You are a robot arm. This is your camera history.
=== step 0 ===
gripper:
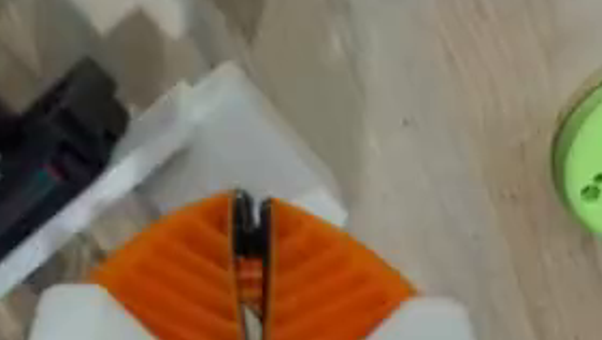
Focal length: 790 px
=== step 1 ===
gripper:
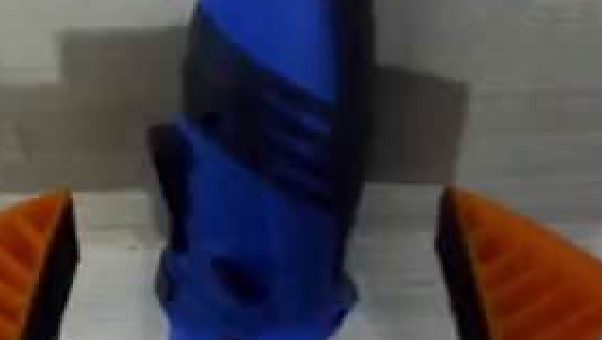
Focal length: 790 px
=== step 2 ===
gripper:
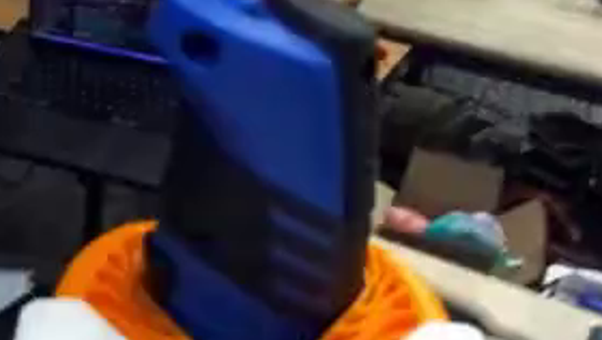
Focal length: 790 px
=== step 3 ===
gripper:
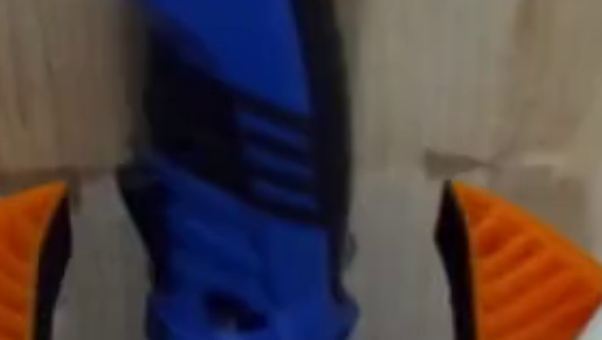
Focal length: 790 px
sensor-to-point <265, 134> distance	6.6 inches
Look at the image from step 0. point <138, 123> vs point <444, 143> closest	point <138, 123>
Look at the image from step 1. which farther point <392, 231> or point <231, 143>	point <392, 231>
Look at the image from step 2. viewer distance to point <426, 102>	108.9 inches
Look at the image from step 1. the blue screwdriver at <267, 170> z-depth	7.3 inches
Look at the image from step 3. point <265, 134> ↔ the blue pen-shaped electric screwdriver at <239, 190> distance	0.6 inches
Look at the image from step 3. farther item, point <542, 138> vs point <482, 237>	point <542, 138>
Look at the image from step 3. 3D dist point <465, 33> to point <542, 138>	1.6 inches
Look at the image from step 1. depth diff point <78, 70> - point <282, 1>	1.7 inches
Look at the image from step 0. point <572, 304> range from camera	17.7 inches
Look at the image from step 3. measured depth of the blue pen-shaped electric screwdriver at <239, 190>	6.8 inches
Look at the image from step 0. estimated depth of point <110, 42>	14.7 inches
